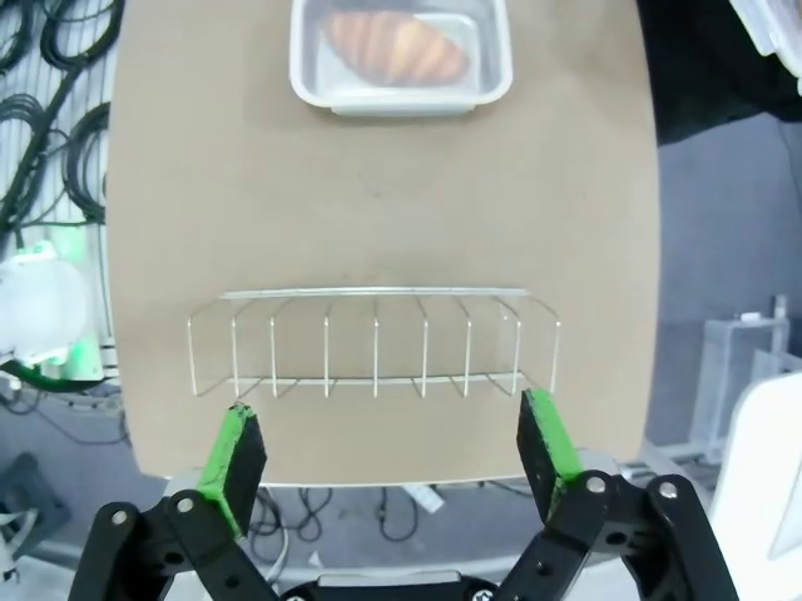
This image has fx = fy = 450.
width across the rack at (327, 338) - 109 millimetres
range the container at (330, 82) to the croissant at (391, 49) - 73 millimetres
